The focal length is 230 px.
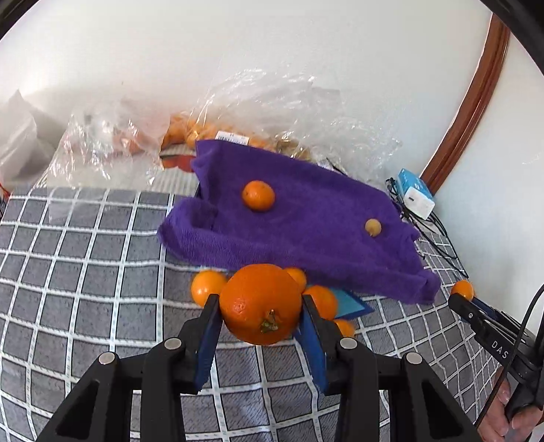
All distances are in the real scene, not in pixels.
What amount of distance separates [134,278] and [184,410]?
0.12m

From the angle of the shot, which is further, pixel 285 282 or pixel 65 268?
pixel 65 268

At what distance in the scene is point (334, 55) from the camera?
371 mm

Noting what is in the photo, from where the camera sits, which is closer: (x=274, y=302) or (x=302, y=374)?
(x=274, y=302)

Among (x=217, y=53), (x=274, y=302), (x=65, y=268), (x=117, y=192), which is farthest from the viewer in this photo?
(x=217, y=53)

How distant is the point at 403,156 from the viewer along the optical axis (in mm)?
577

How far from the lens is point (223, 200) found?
28.6 centimetres

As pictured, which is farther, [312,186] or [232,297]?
[312,186]

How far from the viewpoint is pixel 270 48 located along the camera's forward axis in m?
0.35

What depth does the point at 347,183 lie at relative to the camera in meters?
0.39

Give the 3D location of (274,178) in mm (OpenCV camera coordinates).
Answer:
(5, -69, 363)

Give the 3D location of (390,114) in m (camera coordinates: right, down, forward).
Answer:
(0.302, -0.278, 0.480)

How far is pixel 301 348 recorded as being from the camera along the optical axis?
0.18 m

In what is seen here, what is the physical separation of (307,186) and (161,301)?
291mm

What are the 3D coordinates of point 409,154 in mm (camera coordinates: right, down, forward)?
(413, -207, 574)

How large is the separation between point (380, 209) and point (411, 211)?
0.18m

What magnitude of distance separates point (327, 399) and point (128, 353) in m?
0.17

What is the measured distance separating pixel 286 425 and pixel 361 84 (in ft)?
1.93

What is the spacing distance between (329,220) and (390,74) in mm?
412

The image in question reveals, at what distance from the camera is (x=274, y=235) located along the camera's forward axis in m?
0.27

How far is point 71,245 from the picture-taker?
0.17 m

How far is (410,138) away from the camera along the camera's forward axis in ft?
1.76

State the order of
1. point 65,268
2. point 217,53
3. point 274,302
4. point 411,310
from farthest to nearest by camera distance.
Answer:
point 217,53 > point 411,310 > point 65,268 > point 274,302
